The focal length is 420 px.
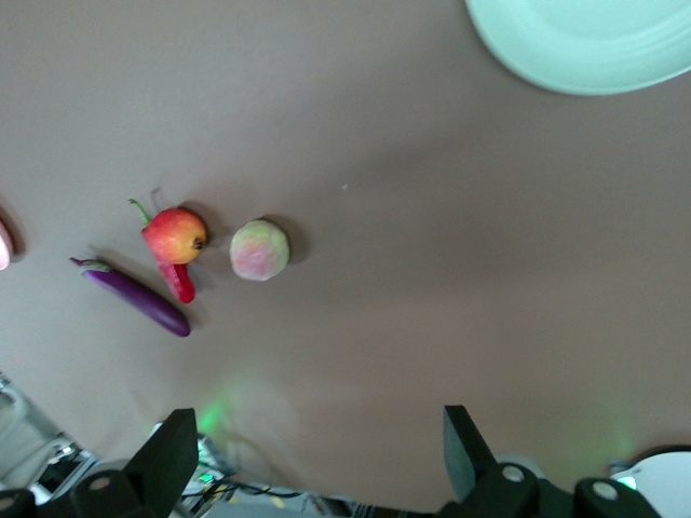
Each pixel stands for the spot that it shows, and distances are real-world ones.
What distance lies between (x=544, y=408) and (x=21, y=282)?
1066 mm

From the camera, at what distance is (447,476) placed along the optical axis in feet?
2.449

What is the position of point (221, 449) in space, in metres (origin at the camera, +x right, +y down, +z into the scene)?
(-0.315, 0.471, 1.035)

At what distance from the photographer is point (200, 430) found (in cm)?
101.3

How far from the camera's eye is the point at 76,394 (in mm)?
1184

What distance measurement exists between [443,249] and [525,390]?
0.241 meters

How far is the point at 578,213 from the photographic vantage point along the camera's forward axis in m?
0.411

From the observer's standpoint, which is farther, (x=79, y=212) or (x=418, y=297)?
(x=79, y=212)

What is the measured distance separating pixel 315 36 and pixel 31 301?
3.067 feet

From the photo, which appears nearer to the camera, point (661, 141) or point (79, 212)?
point (661, 141)

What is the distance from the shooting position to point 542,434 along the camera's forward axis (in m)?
0.599

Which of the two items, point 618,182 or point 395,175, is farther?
point 395,175

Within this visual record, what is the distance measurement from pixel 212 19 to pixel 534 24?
317 mm

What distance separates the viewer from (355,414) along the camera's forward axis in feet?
2.428

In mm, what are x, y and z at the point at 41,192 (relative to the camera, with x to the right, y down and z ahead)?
(-525, -117, 708)

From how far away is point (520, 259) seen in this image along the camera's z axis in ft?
1.514

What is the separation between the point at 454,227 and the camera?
0.469 m

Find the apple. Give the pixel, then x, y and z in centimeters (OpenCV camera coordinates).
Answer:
[174, 235], at (-23.3, -3.3, 55.8)
